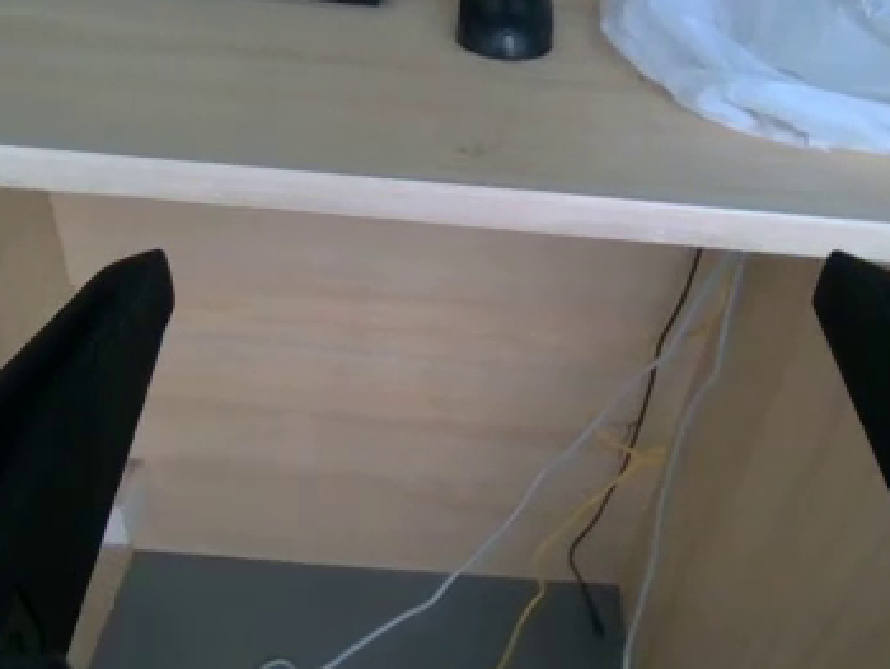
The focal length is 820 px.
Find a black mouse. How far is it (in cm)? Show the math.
Location: (504, 13)
Edge pixels: (461, 13), (553, 13)
Apparent size = 553 − 461 = 92 px
True size ≈ 4.7 cm
Depth = focal length × true size ÷ apparent size = 820 × 4.7 ÷ 92 = 41.9 cm
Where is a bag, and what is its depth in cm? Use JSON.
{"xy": [850, 13], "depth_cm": 32.6}
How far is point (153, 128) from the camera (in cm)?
32.6
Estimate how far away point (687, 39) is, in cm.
37.8
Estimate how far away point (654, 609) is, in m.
1.01
